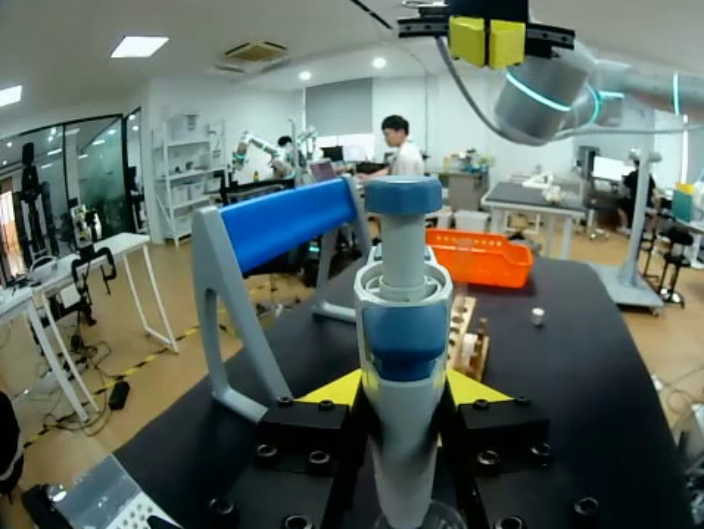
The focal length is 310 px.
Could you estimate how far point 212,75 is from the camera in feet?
13.643

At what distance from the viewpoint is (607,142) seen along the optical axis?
12.081 ft

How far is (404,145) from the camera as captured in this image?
8.914 ft

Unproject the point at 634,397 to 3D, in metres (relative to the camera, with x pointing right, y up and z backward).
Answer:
(0.401, -0.205, -0.287)

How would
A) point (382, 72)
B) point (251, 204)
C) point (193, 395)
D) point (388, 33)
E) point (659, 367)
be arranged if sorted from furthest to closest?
1. point (382, 72)
2. point (388, 33)
3. point (659, 367)
4. point (193, 395)
5. point (251, 204)

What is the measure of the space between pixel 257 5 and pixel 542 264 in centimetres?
323.0

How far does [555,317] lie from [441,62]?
4.976m

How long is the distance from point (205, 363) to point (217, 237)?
1.692 metres

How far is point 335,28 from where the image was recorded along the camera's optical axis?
297.8cm

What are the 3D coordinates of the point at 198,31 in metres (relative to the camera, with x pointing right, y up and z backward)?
(-1.840, 2.492, -2.433)

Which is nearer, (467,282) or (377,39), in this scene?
(467,282)

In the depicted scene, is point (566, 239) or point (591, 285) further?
point (566, 239)

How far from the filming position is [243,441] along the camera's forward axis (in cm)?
33.2

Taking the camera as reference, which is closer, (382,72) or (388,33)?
(388,33)

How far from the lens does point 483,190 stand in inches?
161.36

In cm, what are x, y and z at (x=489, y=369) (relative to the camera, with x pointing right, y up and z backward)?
(20.6, -16.3, -42.8)

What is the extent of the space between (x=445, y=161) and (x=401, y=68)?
2.075 m

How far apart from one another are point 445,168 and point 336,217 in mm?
3998

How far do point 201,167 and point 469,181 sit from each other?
158.65 inches

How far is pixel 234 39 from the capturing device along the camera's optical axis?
288.9 centimetres

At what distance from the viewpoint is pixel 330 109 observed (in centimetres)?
599.6

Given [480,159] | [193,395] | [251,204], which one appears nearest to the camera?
[251,204]

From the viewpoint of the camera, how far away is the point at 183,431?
33.8 cm
